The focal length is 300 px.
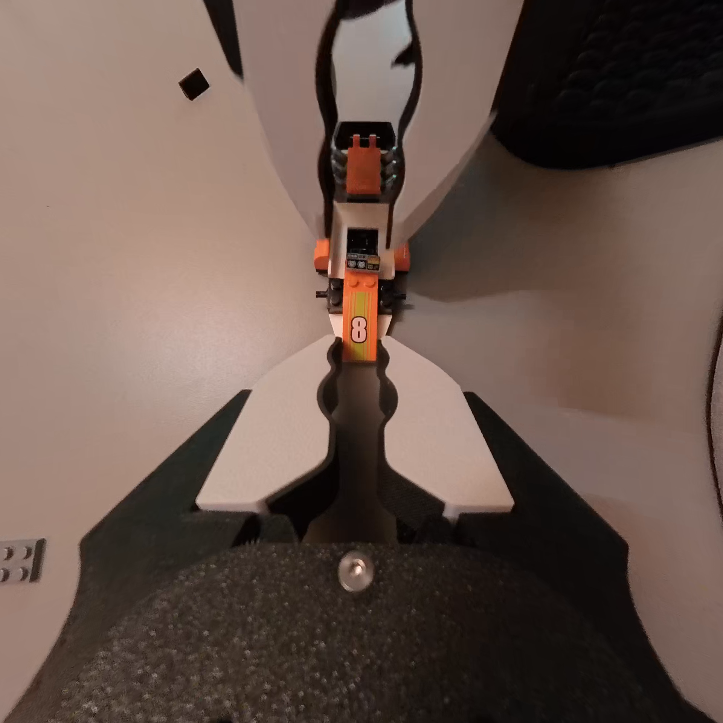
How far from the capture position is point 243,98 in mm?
191

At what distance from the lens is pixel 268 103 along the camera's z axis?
0.09 meters

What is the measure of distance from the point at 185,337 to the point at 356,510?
0.12 meters

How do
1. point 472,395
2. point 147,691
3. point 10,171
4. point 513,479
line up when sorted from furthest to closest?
point 10,171 → point 472,395 → point 513,479 → point 147,691

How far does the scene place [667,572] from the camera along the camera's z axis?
4.99 inches

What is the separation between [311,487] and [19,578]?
0.16 m

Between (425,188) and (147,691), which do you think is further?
(425,188)

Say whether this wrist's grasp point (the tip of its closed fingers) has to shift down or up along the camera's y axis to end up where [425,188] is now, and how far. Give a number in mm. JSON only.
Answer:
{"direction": "up", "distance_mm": 50}

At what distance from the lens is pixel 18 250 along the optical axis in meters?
0.17

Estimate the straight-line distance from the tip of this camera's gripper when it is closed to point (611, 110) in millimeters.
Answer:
181

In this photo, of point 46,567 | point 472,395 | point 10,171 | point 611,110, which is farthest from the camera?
point 10,171

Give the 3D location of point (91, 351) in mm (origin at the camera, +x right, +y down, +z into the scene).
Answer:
(-137, -5, 154)

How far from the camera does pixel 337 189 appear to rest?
0.16 m

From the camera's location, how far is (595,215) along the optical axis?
0.17 meters

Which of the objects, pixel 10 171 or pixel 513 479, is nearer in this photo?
pixel 513 479

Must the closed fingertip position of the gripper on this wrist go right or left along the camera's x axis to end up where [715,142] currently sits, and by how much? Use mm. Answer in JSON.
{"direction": "right", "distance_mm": 207}

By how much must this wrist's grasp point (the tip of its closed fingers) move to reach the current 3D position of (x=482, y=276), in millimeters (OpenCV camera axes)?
(65, -36, 17)

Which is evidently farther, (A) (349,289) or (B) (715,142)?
(B) (715,142)

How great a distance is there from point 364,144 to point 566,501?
17.2 cm

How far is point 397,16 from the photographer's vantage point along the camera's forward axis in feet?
0.67

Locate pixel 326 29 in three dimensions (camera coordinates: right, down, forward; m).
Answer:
(-0.009, -0.085, 0.078)

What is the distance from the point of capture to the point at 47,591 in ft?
0.42

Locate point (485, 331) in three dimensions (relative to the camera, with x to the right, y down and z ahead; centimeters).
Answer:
(6.2, -1.5, 15.3)

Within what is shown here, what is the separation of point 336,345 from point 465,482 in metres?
0.07

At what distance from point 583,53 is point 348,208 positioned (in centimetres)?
16.1

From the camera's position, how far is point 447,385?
3.83 inches

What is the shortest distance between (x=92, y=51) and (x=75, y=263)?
0.16 metres
